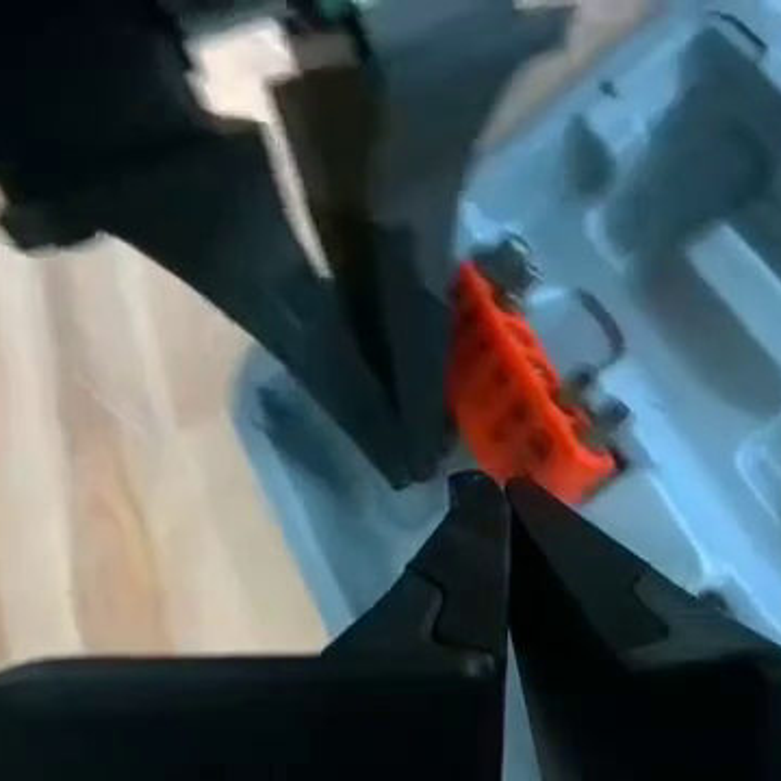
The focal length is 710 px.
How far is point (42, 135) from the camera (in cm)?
7.4
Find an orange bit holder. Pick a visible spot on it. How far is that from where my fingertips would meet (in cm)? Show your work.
Where the fingertips would meet: at (511, 512), depth ≈ 10.9 cm
Orange bit holder: at (521, 430), depth ≈ 11.9 cm
Forward = object depth − fingertip depth = 11.9 − 10.9 = 1.0 cm
Right of the fingertips ≈ 0.3 cm
Down from the fingertips ≈ -1.2 cm
Distance = √(forward² + right² + down²) = √(1.0² + 0.3² + (-1.2)²) = 1.6 cm
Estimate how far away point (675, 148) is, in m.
0.135
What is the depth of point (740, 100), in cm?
12.5
